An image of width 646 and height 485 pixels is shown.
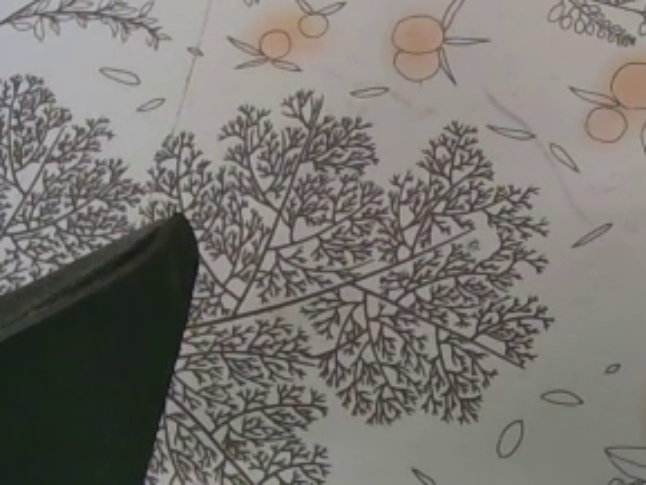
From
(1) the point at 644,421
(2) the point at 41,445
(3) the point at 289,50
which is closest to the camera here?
(2) the point at 41,445

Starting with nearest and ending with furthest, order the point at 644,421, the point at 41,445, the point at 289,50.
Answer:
the point at 41,445 < the point at 644,421 < the point at 289,50

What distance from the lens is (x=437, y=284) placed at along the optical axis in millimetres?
174

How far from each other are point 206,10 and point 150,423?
9.1 cm

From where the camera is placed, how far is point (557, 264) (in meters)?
0.17

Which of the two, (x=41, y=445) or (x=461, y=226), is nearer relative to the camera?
(x=41, y=445)

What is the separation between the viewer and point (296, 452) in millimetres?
174

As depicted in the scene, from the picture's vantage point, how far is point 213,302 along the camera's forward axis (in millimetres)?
181

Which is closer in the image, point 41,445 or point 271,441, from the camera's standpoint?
point 41,445

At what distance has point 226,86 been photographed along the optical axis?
0.614 feet

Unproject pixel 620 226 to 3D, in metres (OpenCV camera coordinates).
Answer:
(0.059, -0.003, 0.169)

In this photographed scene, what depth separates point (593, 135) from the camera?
173 mm

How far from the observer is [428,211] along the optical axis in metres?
0.18

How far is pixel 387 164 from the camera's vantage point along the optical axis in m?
0.18

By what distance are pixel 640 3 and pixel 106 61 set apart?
11.4 cm

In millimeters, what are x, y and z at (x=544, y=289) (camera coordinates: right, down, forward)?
(43, 9, 170)

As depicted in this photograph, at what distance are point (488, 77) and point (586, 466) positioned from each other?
0.259 ft

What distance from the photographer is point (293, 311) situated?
0.18m

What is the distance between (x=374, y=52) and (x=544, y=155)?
1.65 inches

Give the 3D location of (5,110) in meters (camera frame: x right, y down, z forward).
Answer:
(-0.065, -0.028, 0.194)

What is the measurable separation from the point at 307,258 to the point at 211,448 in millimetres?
39

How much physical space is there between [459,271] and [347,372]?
1.13 inches
